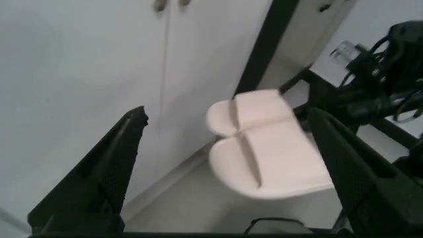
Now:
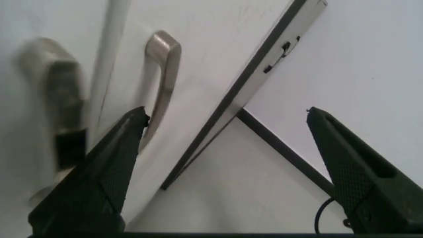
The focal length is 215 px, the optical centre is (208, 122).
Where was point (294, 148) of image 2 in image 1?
hidden
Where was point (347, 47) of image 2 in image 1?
out of view
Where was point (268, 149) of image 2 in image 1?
hidden
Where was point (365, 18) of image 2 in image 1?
out of view
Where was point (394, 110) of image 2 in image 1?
out of view
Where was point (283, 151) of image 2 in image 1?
hidden
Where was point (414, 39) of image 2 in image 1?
out of view
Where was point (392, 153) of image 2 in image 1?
out of view
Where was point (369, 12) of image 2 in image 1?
out of view
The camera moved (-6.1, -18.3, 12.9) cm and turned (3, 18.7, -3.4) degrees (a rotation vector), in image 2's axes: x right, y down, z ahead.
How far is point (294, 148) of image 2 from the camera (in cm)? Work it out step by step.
Same point in image 1: hidden, so can't triangulate
Depth by eye ≈ 157.6 cm
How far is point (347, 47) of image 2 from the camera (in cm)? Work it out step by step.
Same point in image 1: out of view, so can't triangulate
Depth by eye ≈ 122.2 cm
